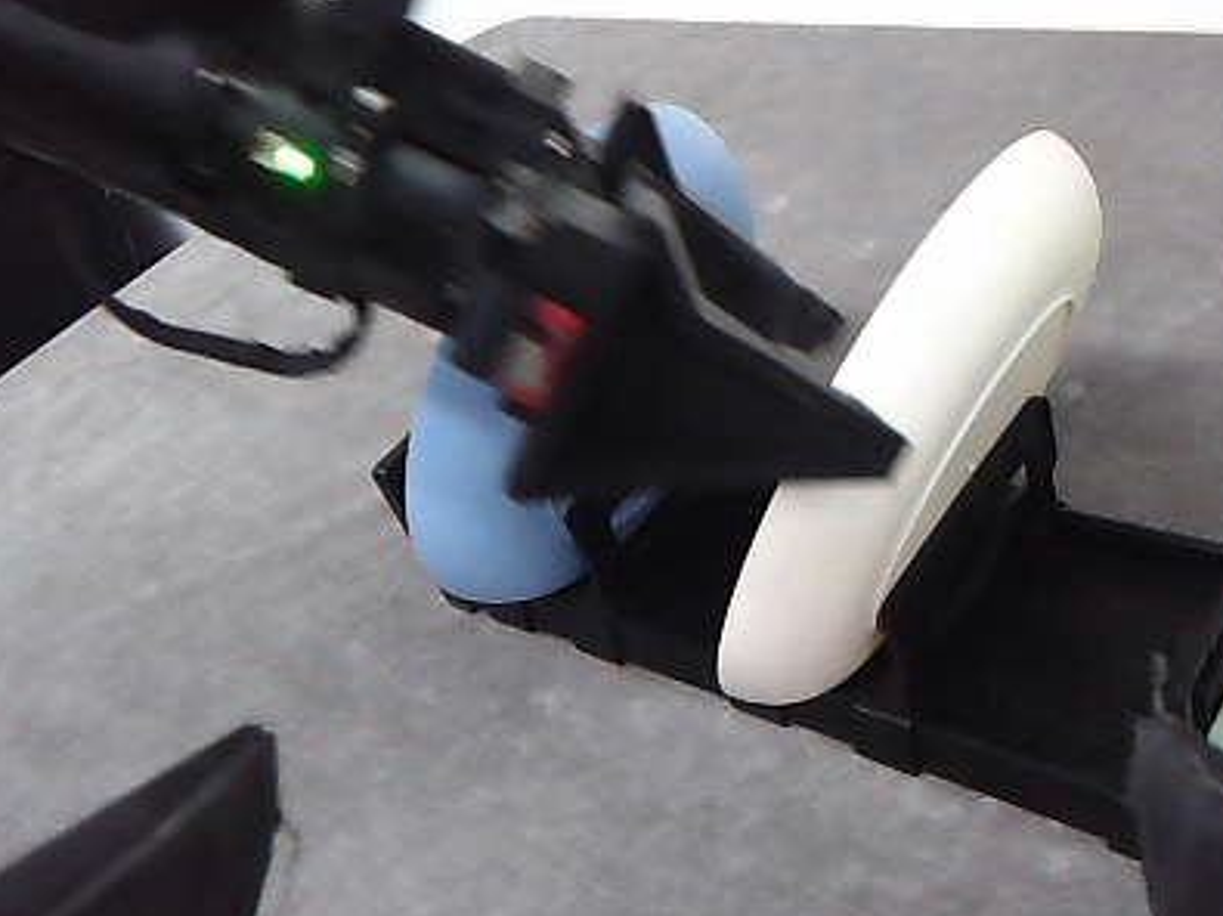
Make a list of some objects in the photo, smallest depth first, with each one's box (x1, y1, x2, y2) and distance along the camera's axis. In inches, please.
1. white plate: [718, 133, 1102, 706], 12.7 in
2. blue plate: [406, 105, 755, 603], 18.7 in

